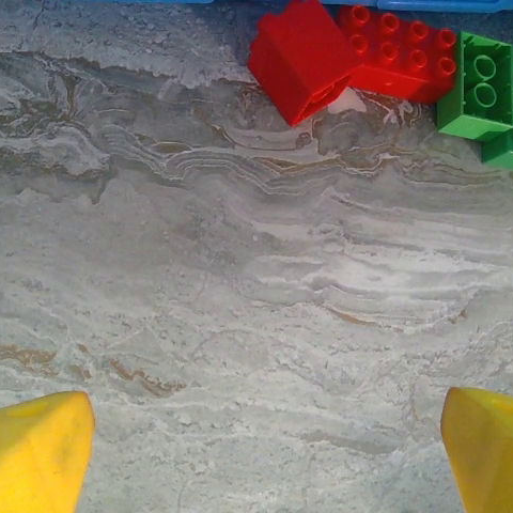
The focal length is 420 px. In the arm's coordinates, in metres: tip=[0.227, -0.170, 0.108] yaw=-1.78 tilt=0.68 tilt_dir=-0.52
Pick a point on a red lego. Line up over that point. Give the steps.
Red lego: at (407, 58)
Going straight down, the gripper lands at: (213, 377)
Gap right in the image ≈ 0.088 m
Gap up in the image ≈ 0.153 m
Image right, in the arm's axes = (cos(yaw), sin(yaw)) = (cos(-1.78), sin(-1.78)) = (-0.208, -0.978)
Image up, in the arm's axes = (-sin(yaw), cos(yaw)) = (0.978, -0.208)
Move = gap right * image right + gap up * image up = 0.088 * (-0.208, -0.978) + 0.153 * (0.978, -0.208) = (0.131, -0.118) m
New position = tip + move = (0.227, -0.170) + (0.131, -0.118) = (0.358, -0.288) m
Length of the move = sqrt(0.131^2 + (-0.118)^2) = 0.176 m
Lined up before moving (within 0.02 m)? 0.176 >= 0.02, so no
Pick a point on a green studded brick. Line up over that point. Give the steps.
Green studded brick: at (476, 111)
Going straight down, the gripper lands at: (213, 377)
Gap right in the image ≈ 0.130 m
Gap up in the image ≈ 0.132 m
Image right, in the arm's axes = (cos(yaw), sin(yaw)) = (cos(-1.78), sin(-1.78)) = (-0.208, -0.978)
Image up, in the arm's axes = (-sin(yaw), cos(yaw)) = (0.978, -0.208)
Move = gap right * image right + gap up * image up = 0.130 * (-0.208, -0.978) + 0.132 * (0.978, -0.208) = (0.102, -0.155) m
New position = tip + move = (0.227, -0.170) + (0.102, -0.155) = (0.329, -0.325) m
Length of the move = sqrt(0.102^2 + (-0.155)^2) = 0.186 m
Lined up before moving (within 0.02 m)? 0.186 >= 0.02, so no
